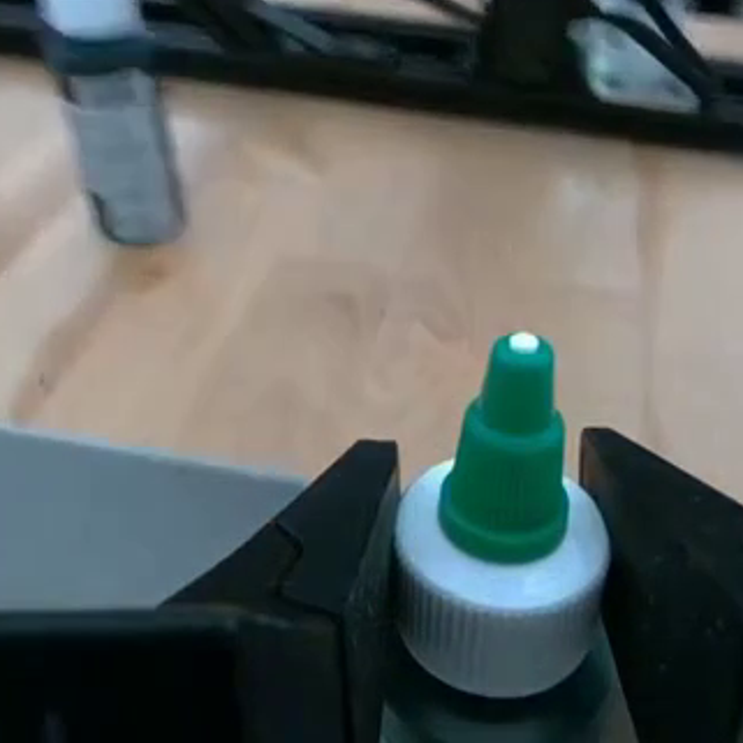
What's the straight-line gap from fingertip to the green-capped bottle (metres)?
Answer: About 0.027 m straight-line.
